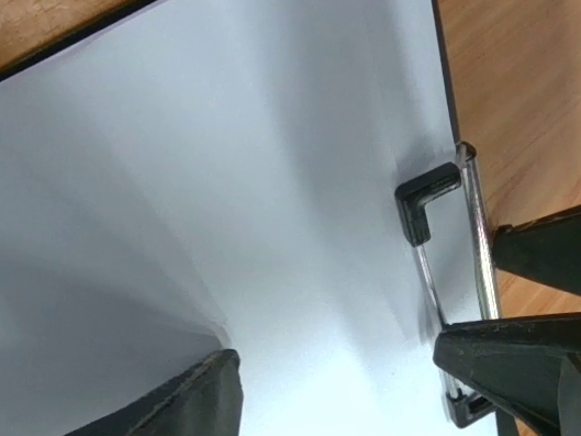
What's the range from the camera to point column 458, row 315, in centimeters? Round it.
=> Around 20 centimeters.
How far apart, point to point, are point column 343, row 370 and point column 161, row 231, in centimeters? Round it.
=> Straight line: 7 centimeters.
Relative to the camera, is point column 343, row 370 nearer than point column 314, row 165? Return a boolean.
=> False
